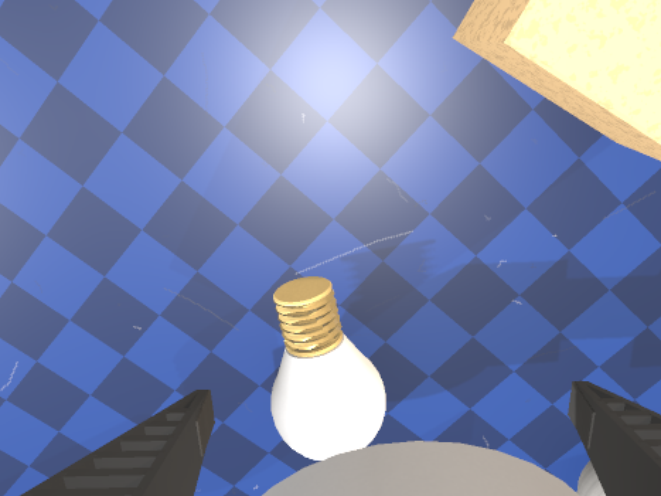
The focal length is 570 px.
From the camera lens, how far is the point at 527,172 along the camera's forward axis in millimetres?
159

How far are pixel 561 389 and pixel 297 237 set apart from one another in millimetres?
102

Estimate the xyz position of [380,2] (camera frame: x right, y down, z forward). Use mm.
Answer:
(13, -62, 144)

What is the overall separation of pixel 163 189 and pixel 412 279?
7.7 cm

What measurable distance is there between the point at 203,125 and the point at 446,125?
0.066m

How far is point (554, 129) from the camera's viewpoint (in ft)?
0.509

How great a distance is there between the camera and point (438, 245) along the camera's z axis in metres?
0.168

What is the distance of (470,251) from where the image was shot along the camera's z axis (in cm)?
16.8

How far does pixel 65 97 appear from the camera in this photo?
0.504 feet

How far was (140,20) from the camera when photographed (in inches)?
5.77

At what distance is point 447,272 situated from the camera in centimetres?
17.1

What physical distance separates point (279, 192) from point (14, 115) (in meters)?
0.073

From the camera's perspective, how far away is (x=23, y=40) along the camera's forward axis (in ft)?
0.488

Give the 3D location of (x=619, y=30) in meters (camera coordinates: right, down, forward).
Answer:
(0.051, -0.038, 0.099)
